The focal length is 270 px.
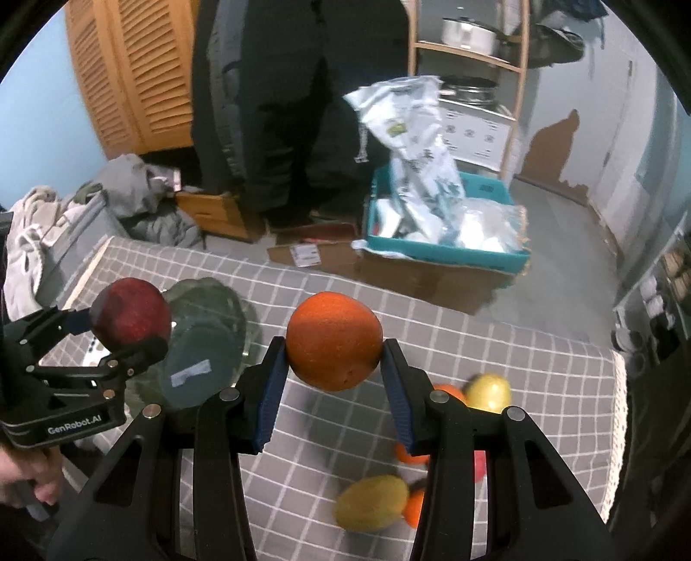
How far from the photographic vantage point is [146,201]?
71.2 centimetres

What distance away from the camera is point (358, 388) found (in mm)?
314

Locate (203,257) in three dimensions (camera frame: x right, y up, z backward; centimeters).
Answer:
(-24.1, 3.9, -44.7)

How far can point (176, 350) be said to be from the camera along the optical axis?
0.356 metres

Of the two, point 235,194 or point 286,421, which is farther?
point 235,194

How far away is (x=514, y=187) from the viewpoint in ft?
3.962

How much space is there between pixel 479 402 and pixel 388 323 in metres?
0.164

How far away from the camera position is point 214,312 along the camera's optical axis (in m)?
0.378

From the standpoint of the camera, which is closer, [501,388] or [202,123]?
[501,388]

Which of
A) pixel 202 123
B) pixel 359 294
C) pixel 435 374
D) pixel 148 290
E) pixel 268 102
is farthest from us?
pixel 202 123

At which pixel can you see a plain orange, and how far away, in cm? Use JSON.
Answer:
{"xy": [334, 340], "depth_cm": 10.1}

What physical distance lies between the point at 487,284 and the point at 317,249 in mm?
463

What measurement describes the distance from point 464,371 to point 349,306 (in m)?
0.289

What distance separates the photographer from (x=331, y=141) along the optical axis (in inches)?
21.95

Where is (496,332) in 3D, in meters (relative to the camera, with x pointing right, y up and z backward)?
(0.231, -0.075, -0.323)

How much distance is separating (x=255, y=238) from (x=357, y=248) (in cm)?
57.3

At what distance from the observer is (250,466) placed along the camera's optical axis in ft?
0.793

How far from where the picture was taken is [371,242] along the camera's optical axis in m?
0.503
